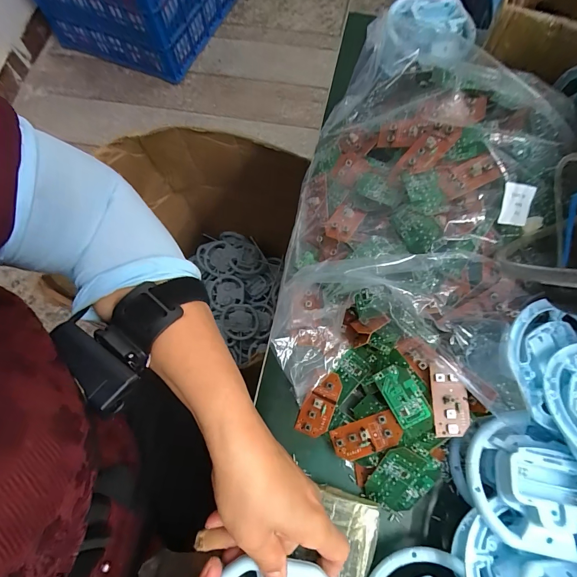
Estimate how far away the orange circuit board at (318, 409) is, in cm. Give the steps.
Opposite edges: (331, 372), (309, 436)
Real size ≈ 6.2 cm
Apparent size = √((331 - 309)² + (436 - 372)²) = 68 px
Focal length ≈ 350 px
Distance = focal length · real size / apparent size = 350 · 6.2 / 68 = 31.9 cm
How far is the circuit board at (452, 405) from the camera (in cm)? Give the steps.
Opposite edges: (439, 365), (446, 438)
Real size ≈ 6.1 cm
Apparent size = √((446 - 439)² + (438 - 365)²) = 73 px
Distance = focal length · real size / apparent size = 350 · 6.1 / 73 = 29.2 cm
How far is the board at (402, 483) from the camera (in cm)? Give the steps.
Opposite edges: (426, 453), (386, 509)
Real size ≈ 5.8 cm
Apparent size = √((426 - 386)² + (509 - 453)²) = 69 px
Distance = focal length · real size / apparent size = 350 · 5.8 / 69 = 29.4 cm
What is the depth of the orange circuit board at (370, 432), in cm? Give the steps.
Opposite edges: (334, 448), (399, 425)
Real size ≈ 6.1 cm
Apparent size = √((399 - 334)² + (448 - 425)²) = 69 px
Distance = focal length · real size / apparent size = 350 · 6.1 / 69 = 30.9 cm
